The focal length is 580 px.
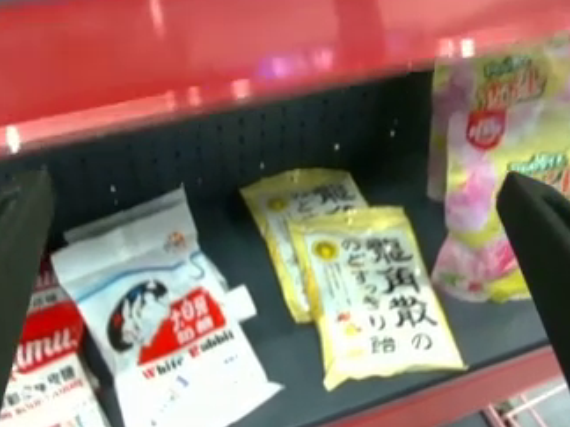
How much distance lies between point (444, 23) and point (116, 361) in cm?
39.7

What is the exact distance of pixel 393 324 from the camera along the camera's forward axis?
54.9cm

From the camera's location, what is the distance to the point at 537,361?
57.5 centimetres

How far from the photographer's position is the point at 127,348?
48.9 centimetres

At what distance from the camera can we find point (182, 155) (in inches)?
24.14

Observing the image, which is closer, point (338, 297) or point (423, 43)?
point (423, 43)

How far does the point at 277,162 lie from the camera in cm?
67.4

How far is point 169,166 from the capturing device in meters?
0.615

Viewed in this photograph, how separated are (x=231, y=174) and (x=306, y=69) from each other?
470 mm

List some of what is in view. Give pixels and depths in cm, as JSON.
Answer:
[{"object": "white bag", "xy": [168, 327], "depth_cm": 50.9}]

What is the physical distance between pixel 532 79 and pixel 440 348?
11.85 inches

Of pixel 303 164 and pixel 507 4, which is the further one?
pixel 303 164

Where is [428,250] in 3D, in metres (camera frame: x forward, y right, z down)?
(0.629, 0.150, 0.040)

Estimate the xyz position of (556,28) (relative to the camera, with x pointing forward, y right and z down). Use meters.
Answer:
(0.224, 0.101, -0.069)

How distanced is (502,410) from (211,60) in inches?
37.42

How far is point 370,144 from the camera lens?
71.3 cm

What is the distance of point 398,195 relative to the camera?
685 mm

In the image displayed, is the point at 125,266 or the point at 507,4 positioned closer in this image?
the point at 507,4
